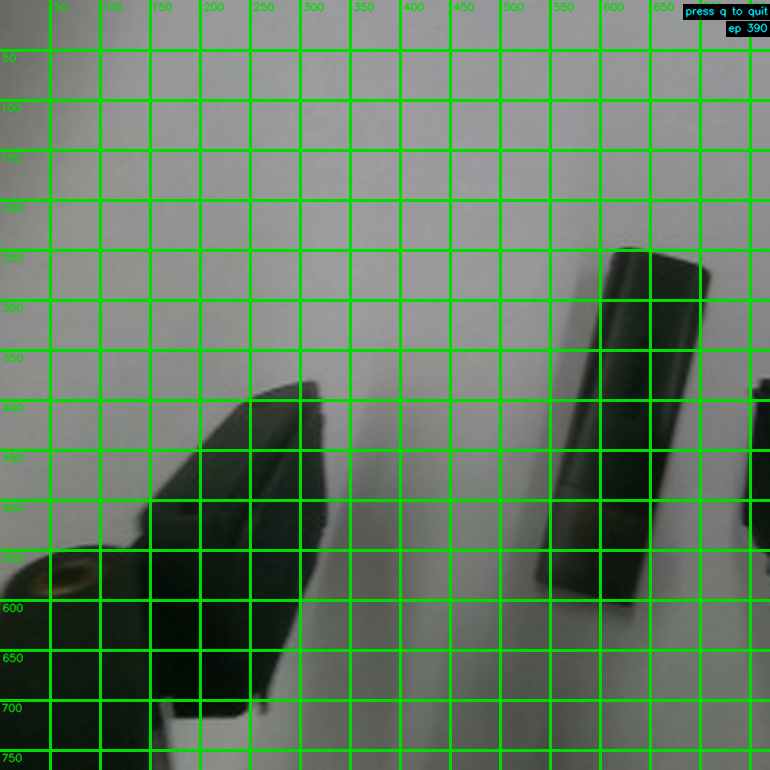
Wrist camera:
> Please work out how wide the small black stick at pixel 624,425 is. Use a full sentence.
A gripper closing on the small black stick at pixel 624,425 needs an opening of about 1.7 centimetres.
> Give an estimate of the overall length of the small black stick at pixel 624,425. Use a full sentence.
At full length, the small black stick at pixel 624,425 measures close to 6.2 centimetres.
